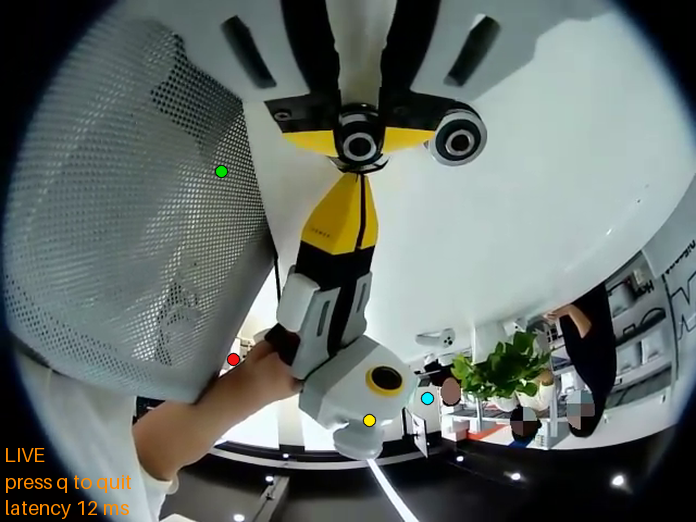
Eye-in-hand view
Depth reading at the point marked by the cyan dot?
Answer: 459.1cm
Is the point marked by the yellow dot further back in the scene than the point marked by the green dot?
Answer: no
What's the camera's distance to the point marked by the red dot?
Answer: 383.7cm
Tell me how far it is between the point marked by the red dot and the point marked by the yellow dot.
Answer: 483.1cm
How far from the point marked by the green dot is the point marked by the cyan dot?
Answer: 595.6cm
